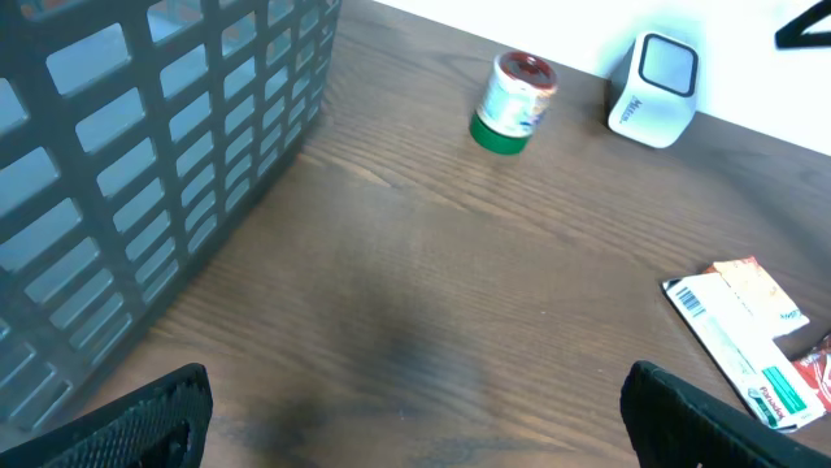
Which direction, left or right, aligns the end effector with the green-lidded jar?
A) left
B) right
B
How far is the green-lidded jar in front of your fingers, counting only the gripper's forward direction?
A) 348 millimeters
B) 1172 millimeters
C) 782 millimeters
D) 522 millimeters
A
